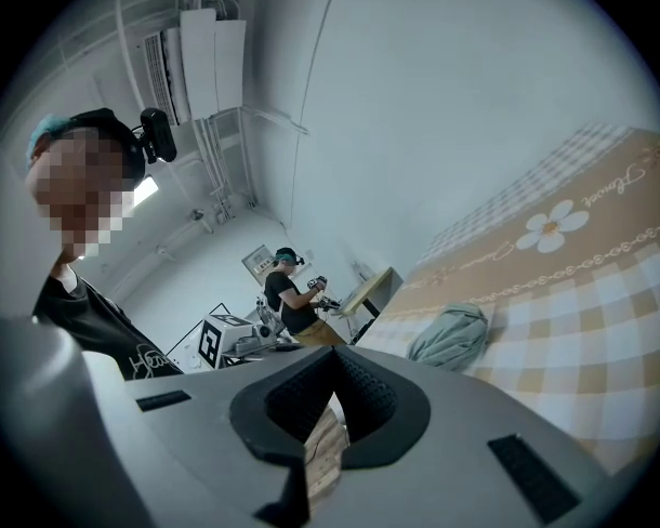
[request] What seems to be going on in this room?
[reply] People working with robotic equipment
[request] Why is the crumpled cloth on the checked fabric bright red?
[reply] The crumpled cloth isn't bright red; it is a greyish green.
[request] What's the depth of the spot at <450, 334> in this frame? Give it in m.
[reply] roughly 0.19 m
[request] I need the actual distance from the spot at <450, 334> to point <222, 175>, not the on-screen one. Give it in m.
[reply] roughly 2.81 m
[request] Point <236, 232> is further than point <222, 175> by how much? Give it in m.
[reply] roughly 0.69 m
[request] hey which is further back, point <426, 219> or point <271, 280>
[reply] point <271, 280>
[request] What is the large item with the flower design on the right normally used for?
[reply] It is normally used to cover a bed.
